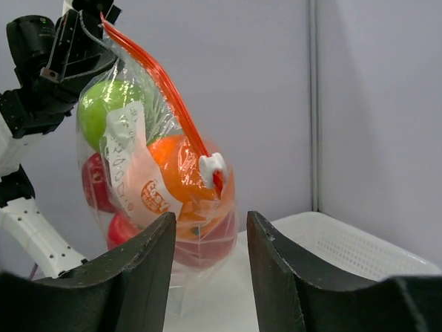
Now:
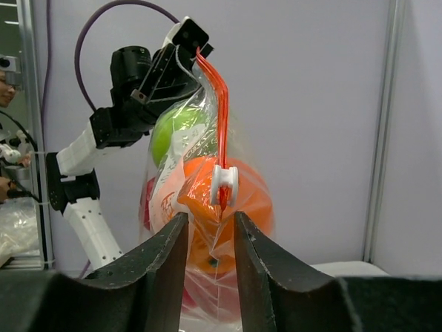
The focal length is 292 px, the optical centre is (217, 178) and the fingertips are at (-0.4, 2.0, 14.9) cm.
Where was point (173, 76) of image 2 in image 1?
[83, 47]
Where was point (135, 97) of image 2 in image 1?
[45, 76]
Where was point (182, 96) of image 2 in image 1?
[99, 68]
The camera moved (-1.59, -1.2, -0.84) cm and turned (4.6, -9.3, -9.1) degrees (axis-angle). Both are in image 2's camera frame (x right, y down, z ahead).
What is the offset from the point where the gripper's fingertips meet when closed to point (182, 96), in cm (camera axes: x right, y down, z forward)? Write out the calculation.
Same point in image 1: (99, 68)
Lens distortion: too large to triangulate
Depth ≈ 31.8 cm
Right of the camera = (x − centre x) × depth ÷ focal length = (182 − 217) × 31.8 ÷ 292 = -3.8 cm
Down from the camera = (y − centre y) × depth ÷ focal length = (96 − 178) × 31.8 ÷ 292 = -8.9 cm
From the fingertips = (right, down, depth) − fingertips = (-3.8, -8.9, 31.8) − (-0.4, 2.0, 14.9) = (-3.4, -10.9, 16.9) cm
Between the fingers? no
